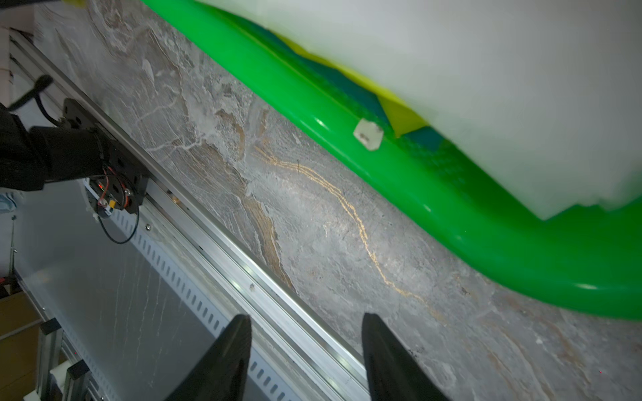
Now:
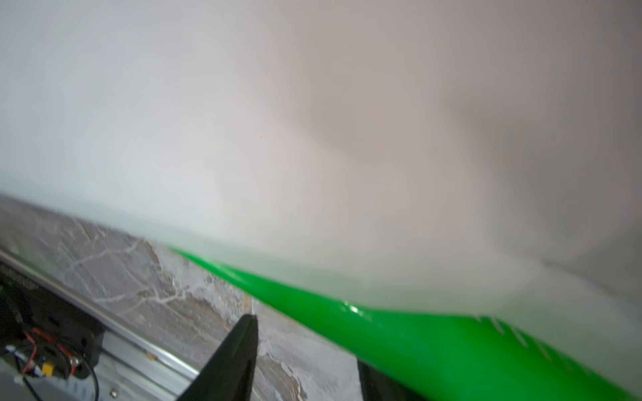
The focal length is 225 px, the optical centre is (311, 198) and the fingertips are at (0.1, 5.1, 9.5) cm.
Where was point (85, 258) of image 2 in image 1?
[145, 114]
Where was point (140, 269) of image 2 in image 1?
[175, 121]
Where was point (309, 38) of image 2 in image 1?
out of view
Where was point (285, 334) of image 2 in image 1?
[266, 175]
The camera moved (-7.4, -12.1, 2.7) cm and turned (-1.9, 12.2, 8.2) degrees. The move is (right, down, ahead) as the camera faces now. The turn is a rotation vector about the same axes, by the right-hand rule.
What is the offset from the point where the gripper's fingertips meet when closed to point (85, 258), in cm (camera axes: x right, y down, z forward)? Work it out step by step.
In image 1: (145, 114)
Lens distortion: small, but non-square pixels can throw off triangulation
Estimated depth ≈ 19.9 cm
Right of the camera ≈ -20.0 cm
Down from the camera ≈ 5.0 cm
From the fingertips = (right, down, depth) − fingertips = (-20.0, 5.0, 19.9) − (0.1, 5.1, 9.5) = (-20.1, -0.1, 10.4) cm
Between the fingers? no
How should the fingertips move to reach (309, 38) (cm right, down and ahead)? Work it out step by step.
In image 1: out of view, so can't triangulate
Estimated depth ≈ 12.8 cm
Right of the camera ≈ -0.1 cm
Down from the camera ≈ -8.5 cm
From the fingertips = (right, down, depth) − fingertips = (-0.1, -8.5, 12.8) − (0.1, 5.1, 9.5) = (-0.2, -13.6, 3.3) cm
Between the fingers? no
